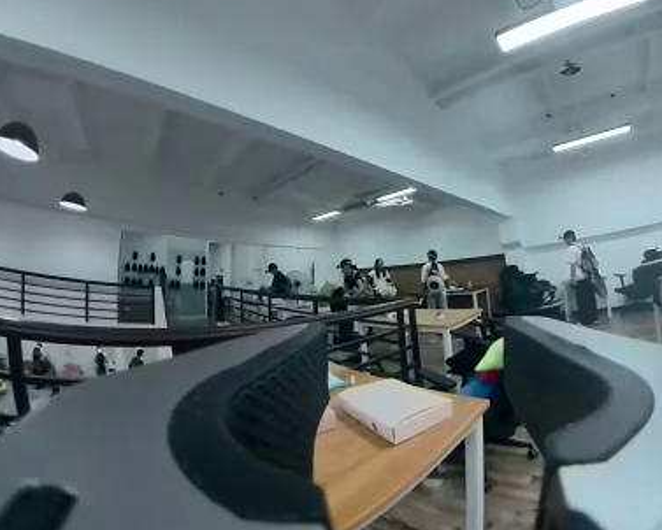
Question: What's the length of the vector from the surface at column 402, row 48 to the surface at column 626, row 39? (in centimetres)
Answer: 251.0 centimetres.

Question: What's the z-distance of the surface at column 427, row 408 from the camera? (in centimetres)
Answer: 78.1 centimetres.

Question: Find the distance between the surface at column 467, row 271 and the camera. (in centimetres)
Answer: 547.5 centimetres.

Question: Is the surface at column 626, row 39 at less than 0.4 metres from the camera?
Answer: No.

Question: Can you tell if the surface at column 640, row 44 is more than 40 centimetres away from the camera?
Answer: Yes.

